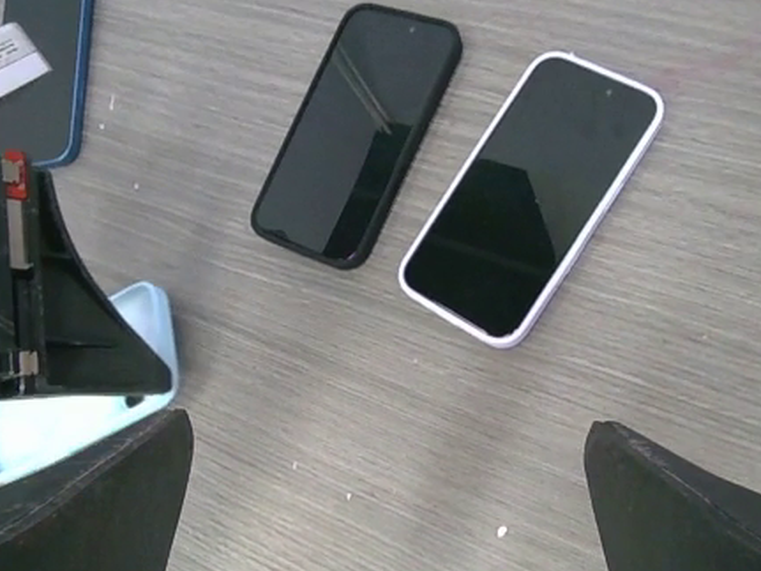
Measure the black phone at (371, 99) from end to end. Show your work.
Actual size ≈ 15.0 cm
Edge pixels: (301, 253), (412, 12)
Size in the image = √((412 - 301)² + (253 - 12)²) = 265 px
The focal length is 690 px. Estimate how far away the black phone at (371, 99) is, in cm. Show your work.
Distance from the camera = focal length · actual size / size in the image = 690 · 15.0 / 265 = 39.1 cm
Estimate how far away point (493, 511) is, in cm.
33.6
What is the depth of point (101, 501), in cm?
10.8
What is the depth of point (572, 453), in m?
0.331
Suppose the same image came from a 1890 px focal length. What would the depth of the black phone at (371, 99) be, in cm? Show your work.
Distance from the camera = focal length · actual size / size in the image = 1890 · 15.0 / 265 = 107.0 cm
